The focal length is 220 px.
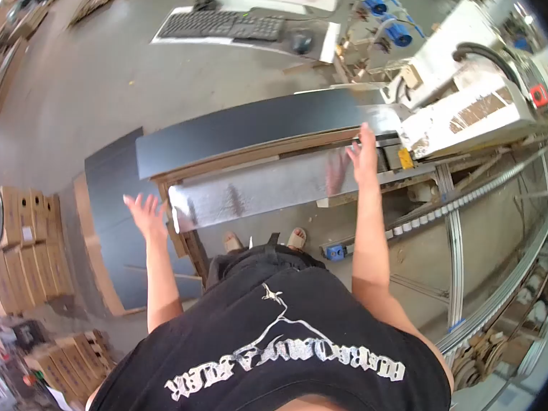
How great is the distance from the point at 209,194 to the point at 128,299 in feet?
3.711

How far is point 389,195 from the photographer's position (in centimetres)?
161.8

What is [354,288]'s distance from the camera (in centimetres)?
42.9

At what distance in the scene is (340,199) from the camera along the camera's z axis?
0.942m

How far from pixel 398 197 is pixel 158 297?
1784 millimetres

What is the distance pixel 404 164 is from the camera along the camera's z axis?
1.887 feet

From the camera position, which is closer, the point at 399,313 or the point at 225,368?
the point at 225,368

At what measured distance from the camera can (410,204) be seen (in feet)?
5.391

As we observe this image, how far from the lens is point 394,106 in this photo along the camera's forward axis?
0.598m

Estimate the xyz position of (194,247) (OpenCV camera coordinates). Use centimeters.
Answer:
(-51.0, 27.2, 134.1)

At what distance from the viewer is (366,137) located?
18.35 inches

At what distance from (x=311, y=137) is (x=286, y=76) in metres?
1.343

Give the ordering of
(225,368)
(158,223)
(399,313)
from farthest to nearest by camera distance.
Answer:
(158,223) → (399,313) → (225,368)

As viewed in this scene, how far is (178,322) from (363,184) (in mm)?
445

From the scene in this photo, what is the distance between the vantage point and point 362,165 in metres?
0.467

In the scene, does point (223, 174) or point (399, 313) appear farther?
point (223, 174)

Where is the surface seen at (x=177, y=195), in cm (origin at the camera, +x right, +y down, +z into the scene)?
(-27.6, -2.9, 59.4)

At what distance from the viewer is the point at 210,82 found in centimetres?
156.3

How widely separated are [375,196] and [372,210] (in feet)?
0.111

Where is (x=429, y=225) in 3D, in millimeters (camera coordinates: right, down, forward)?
(1245, 158, 1432)

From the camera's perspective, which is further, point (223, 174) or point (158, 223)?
point (223, 174)

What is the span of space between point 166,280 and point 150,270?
1.66 inches

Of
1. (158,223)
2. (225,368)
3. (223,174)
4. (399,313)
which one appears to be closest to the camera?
(225,368)
